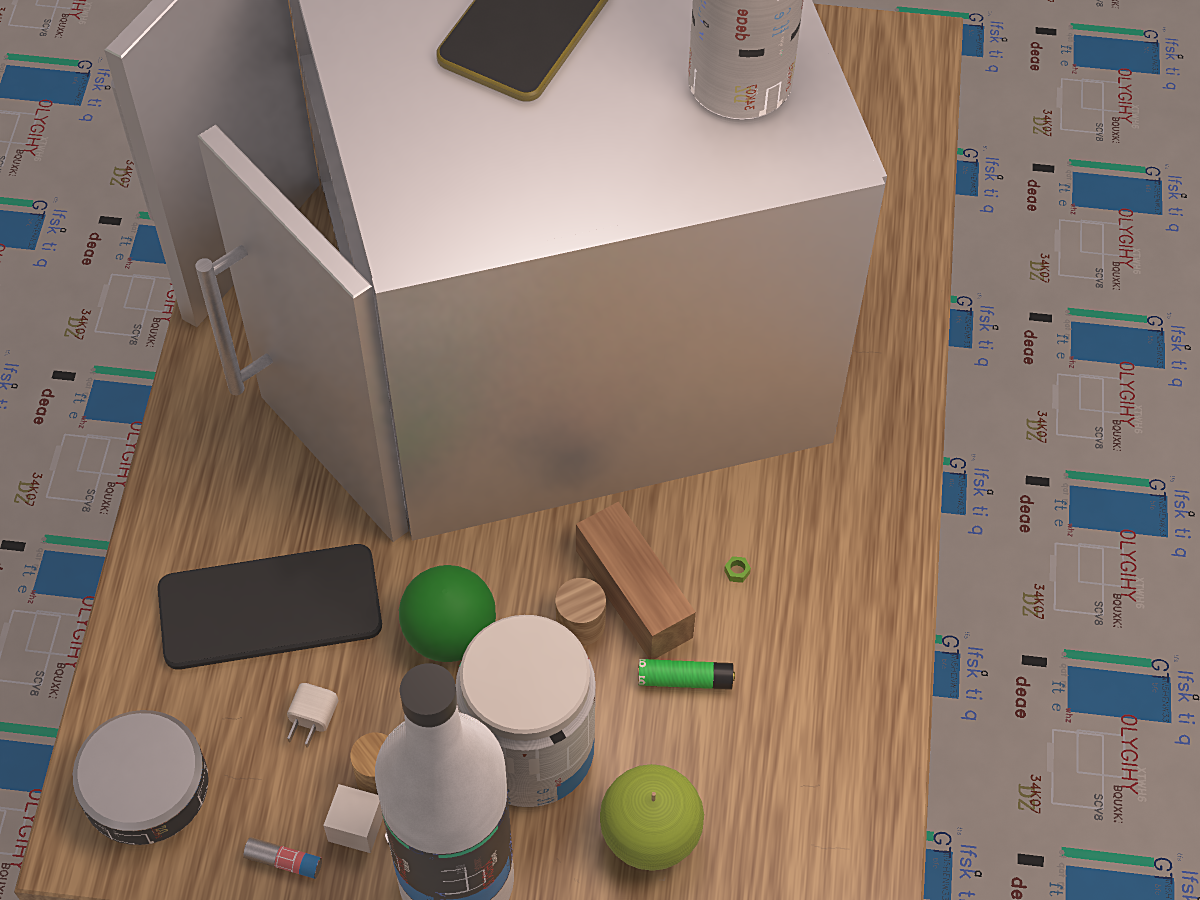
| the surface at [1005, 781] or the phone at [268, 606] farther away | The surface at [1005, 781]. |
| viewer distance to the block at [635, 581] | 145 cm. |
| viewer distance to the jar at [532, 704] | 132 cm. |
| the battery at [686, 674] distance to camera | 144 cm. |
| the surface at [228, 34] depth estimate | 144 cm. |
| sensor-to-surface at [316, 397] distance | 145 cm. |
